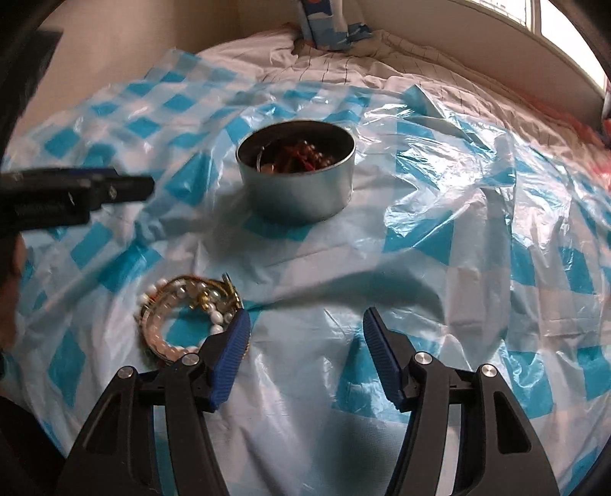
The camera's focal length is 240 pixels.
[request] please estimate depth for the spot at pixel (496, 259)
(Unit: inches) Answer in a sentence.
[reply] The spot at pixel (496, 259) sits 5.2 in from the camera.
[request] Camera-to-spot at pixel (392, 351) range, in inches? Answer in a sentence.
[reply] The distance between the lens and the spot at pixel (392, 351) is 3.2 in.
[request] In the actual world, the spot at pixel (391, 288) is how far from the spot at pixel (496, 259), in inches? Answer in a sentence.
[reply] The 3D distance between the spot at pixel (391, 288) and the spot at pixel (496, 259) comes to 3.5 in.
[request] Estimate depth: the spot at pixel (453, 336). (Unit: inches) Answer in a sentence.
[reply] The camera is separated from the spot at pixel (453, 336) by 4.7 in.
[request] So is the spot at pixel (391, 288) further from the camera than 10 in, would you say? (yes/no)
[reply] No
